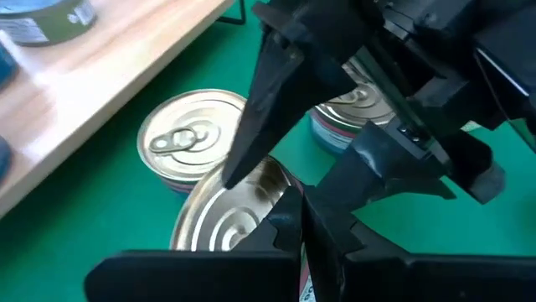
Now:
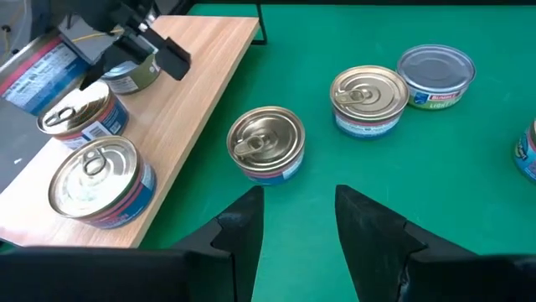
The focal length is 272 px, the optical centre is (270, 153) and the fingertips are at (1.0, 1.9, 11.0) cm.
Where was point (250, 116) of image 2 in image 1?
[189, 99]
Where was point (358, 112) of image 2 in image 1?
[343, 116]
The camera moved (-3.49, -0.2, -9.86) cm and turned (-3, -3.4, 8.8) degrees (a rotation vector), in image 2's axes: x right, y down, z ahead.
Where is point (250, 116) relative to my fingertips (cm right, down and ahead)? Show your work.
In image 1: (189, 99)
Lens distortion: small
With the camera's turn undone = (189, 99) rotated by (3, 3.4, -8.8) degrees = (197, 97)
Shift in x = 197 - 250 = -53 px
Pixels from centre = 197 - 270 = -73 px
Depth = (focal length * move right - pixels from centre * move ahead) / shift = (272 * (-3.49) - (-73) * (-9.86)) / (-53) = (-949.28 - 719.78) / (-53) = -1669.06 / (-53) = 31.5 cm
Right of the camera = (x - centre x) * depth / focal length = (250 - 270) * 31.5 / 272 = -2.3 cm
Down from the camera = (y - centre y) * depth / focal length = (116 - 153) * 31.5 / 272 = -4.3 cm
From the fingertips = (right, down, depth) - fingertips = (-2.3, -4.3, 31.5) - (1.0, 1.9, 11.0) = (-3.3, -6.2, 20.5) cm
Would closing now pinch that exact spot? no
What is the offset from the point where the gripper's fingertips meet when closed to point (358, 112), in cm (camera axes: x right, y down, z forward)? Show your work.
In image 1: (343, 116)
Lens distortion: small
With the camera's turn undone = (343, 116) rotated by (3, 3.4, -8.8) degrees = (353, 88)
Shift in y = 88 - 112 = -24 px
Pixels from centre = 88 - 153 = -65 px
Depth = (focal length * move down - pixels from centre * move ahead) / shift = (272 * (-0.2) - (-65) * (-9.86)) / (-24) = (-54.4 - 640.9) / (-24) = -695.3 / (-24) = 29.0 cm
Right of the camera = (x - centre x) * depth / focal length = (358 - 270) * 29.0 / 272 = 9.4 cm
Down from the camera = (y - centre y) * depth / focal length = (112 - 153) * 29.0 / 272 = -4.4 cm
From the fingertips = (right, down, depth) - fingertips = (9.4, -4.4, 29.0) - (1.0, 1.9, 11.0) = (8.4, -6.3, 18.0) cm
Would closing now pinch that exact spot? no
